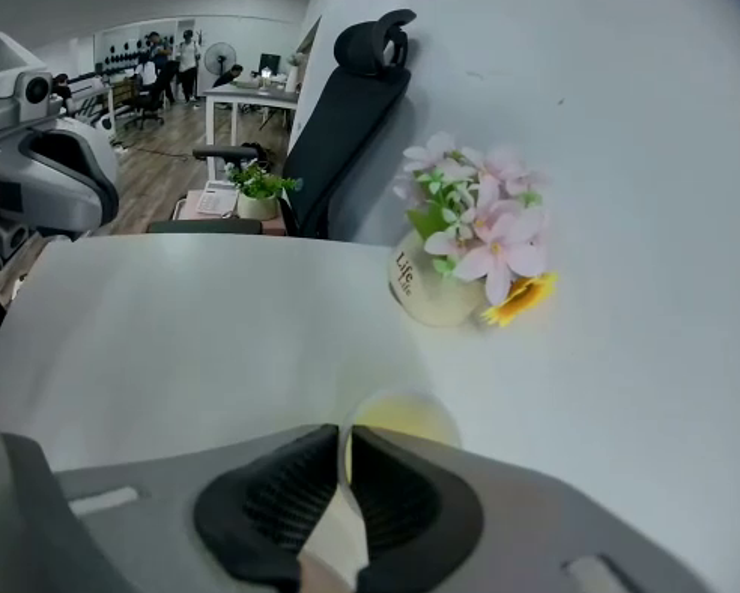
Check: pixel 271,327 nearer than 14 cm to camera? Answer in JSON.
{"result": false}
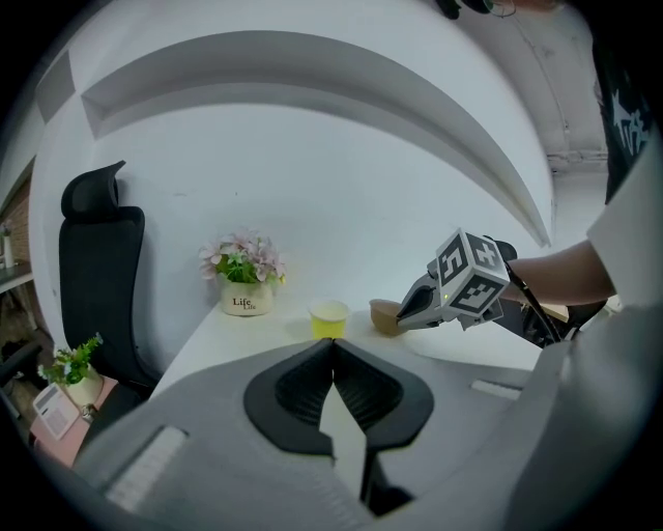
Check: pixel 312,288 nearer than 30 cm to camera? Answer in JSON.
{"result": false}
